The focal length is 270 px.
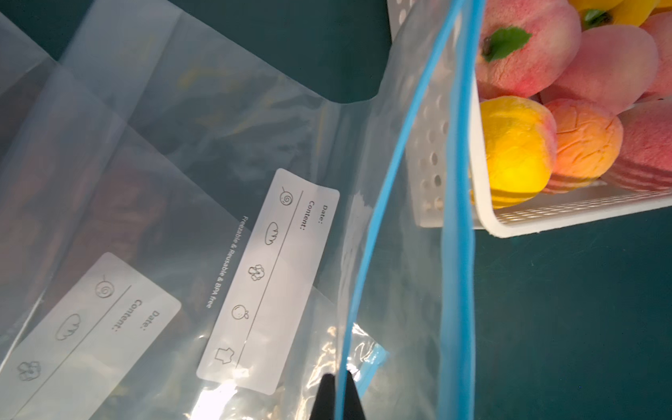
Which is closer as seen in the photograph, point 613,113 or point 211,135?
point 211,135

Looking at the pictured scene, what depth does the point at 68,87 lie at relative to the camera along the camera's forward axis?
0.157m

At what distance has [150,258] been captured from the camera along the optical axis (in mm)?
162

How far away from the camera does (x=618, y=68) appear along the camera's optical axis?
216 millimetres

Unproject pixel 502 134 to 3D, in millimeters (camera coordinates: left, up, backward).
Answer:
(-106, 44, -172)

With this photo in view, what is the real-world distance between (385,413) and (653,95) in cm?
35.5

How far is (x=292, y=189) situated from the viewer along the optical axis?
0.623 ft

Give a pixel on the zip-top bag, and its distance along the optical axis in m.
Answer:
[248,138], 0.184 m

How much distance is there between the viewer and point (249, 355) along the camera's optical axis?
0.573ft

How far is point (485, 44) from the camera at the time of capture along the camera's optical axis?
0.621ft

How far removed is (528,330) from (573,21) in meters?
0.233

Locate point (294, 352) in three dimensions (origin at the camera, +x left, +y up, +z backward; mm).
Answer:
(29, -93, -183)

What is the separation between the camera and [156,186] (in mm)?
166

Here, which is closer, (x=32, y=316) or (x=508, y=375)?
(x=32, y=316)

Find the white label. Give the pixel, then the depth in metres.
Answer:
(268, 275), 0.181 metres

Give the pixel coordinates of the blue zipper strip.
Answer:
(462, 291)

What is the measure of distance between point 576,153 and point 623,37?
10.5 cm

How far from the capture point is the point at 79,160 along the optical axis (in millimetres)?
156

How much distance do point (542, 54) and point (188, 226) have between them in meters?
0.257
